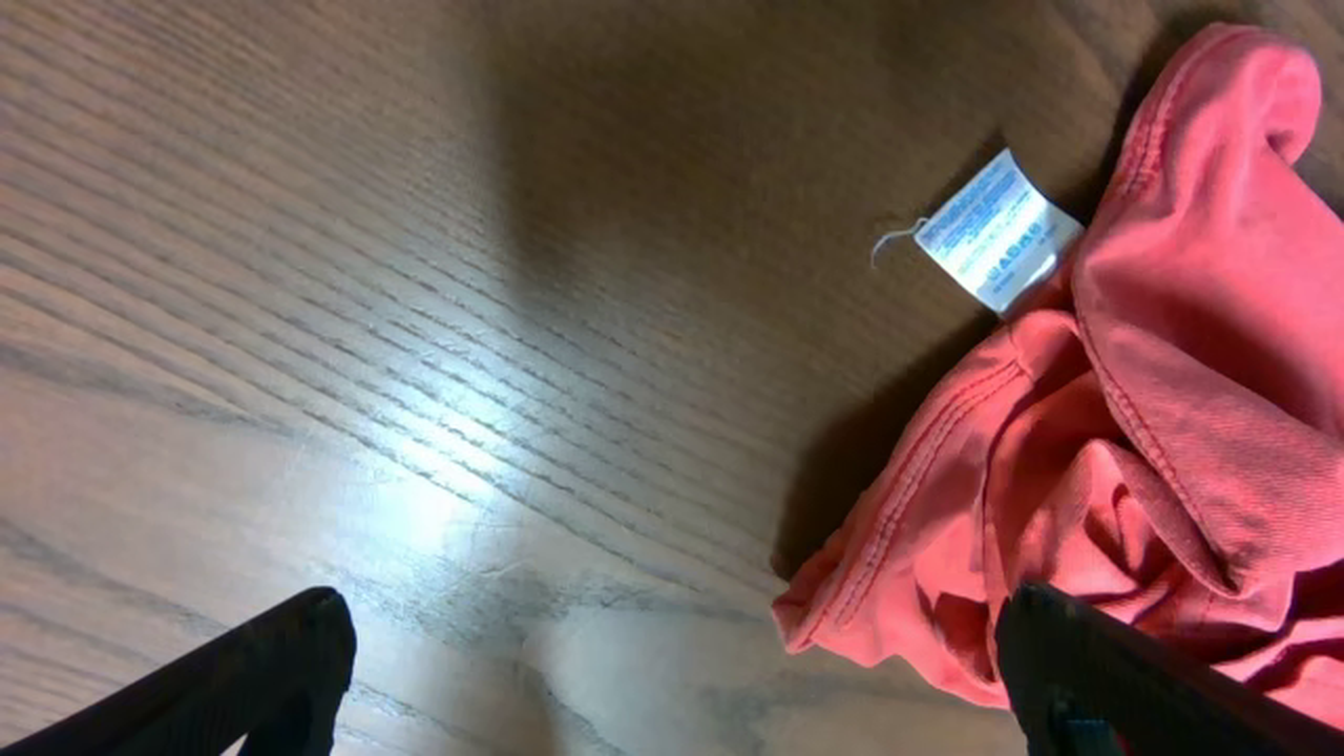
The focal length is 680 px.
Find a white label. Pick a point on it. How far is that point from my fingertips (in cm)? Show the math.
Where the fingertips would meet: pixel (671, 620), depth ≈ 9.5 cm
White label: pixel (996, 234), depth ≈ 18.8 cm
Ahead = object depth - fingertip depth = 18.8 - 9.5 = 9.3 cm
Right of the fingertips ≈ 8.9 cm
Down from the fingertips ≈ -7.4 cm
Total distance = sqrt(ahead^2 + right^2 + down^2) = sqrt(9.3^2 + 8.9^2 + (-7.4)^2) = 14.8 cm
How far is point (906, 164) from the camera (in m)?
0.182
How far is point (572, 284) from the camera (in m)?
0.182
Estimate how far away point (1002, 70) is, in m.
0.177
